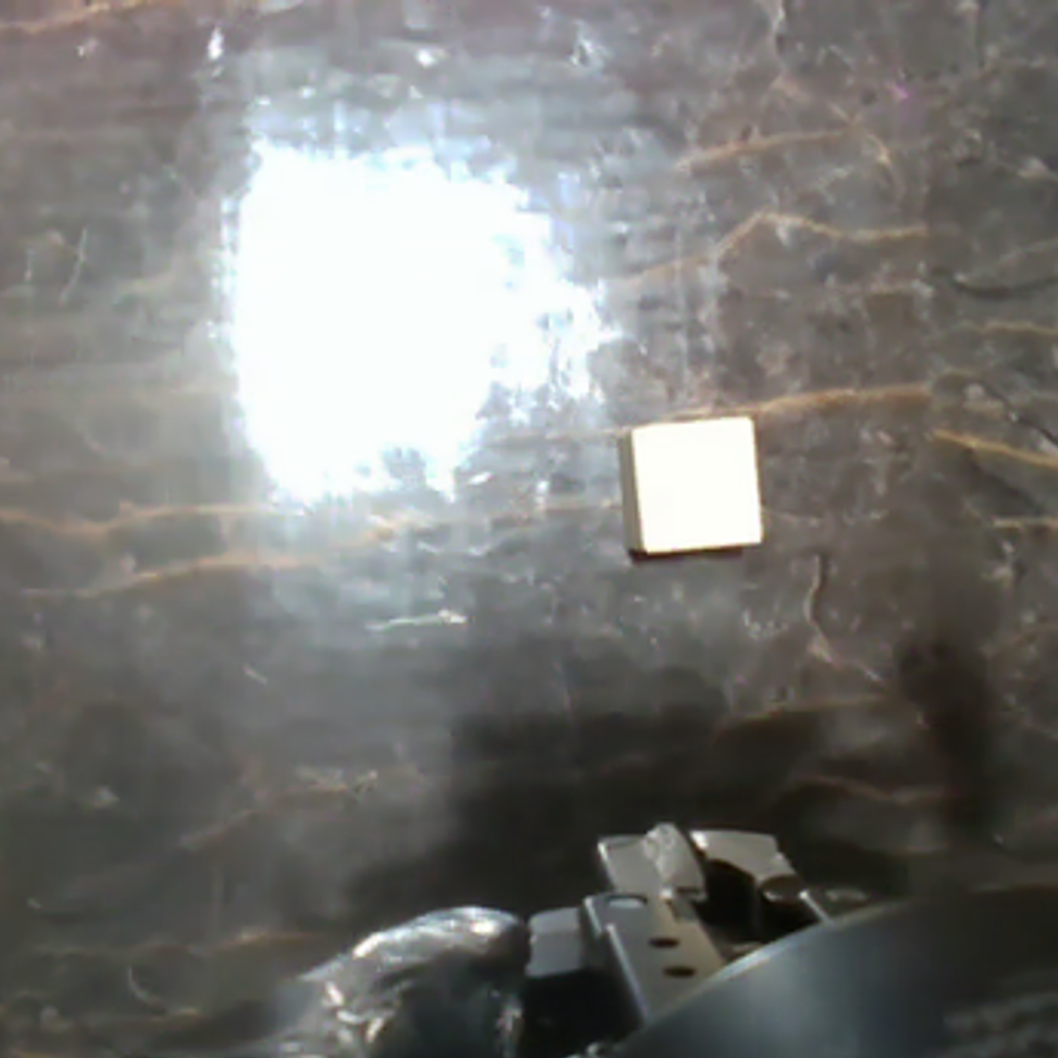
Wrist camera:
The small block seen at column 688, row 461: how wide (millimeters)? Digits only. 32
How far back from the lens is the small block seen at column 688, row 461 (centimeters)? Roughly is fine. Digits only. 34
